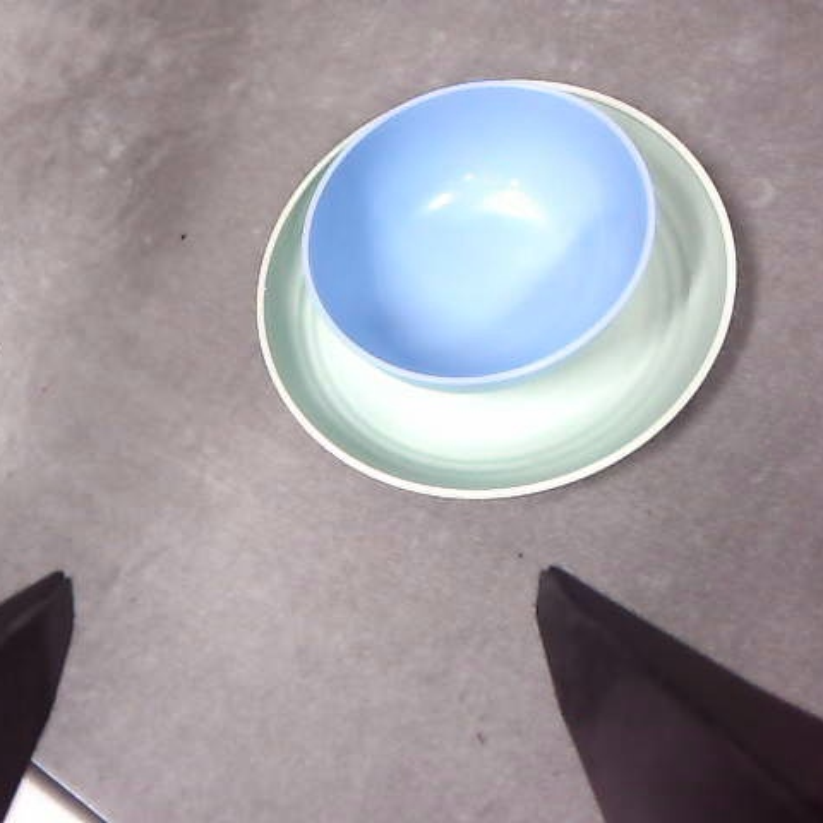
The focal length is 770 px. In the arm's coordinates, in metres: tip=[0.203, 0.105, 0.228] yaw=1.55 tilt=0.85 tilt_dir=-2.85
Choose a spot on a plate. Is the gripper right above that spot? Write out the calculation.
Plate: at (678, 367)
Going straight down, the gripper lands at: (475, 695)
Gap right in the image ~ 0.092 m
Gap up in the image ~ 0.120 m
Image right, in the arm's axes = (cos(yaw), sin(yaw)) = (cos(1.55), sin(1.55)) = (0.021, 1.000)
Image up, in the arm's axes = (-sin(yaw), cos(yaw)) = (-1.000, 0.021)
Move = gap right * image right + gap up * image up = 0.092 * (0.021, 1.000) + 0.120 * (-1.000, 0.021) = (-0.118, 0.095) m
Target = tip + move = (0.203, 0.105) + (-0.118, 0.095) = (0.085, 0.200) m
Distance to move = sqrt((-0.118)**2 + 0.095**2) = 0.151 m
Lined up (within 0.02 m)? 0.151 >= 0.02, so no
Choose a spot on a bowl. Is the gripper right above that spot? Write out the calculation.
Bowl: at (480, 232)
Going straight down, the gripper lands at: (475, 695)
Gap right in the image ~ 0.021 m
Gap up in the image ~ 0.206 m
Image right, in the arm's axes = (cos(yaw), sin(yaw)) = (cos(1.55), sin(1.55)) = (0.021, 1.000)
Image up, in the arm's axes = (-sin(yaw), cos(yaw)) = (-1.000, 0.021)
Move = gap right * image right + gap up * image up = 0.021 * (0.021, 1.000) + 0.206 * (-1.000, 0.021) = (-0.206, 0.025) m
Target = tip + move = (0.203, 0.105) + (-0.206, 0.025) = (-0.003, 0.130) m
Distance to move = sqrt((-0.206)**2 + 0.025**2) = 0.208 m
Lined up (within 0.02 m)? 0.208 >= 0.02, so no
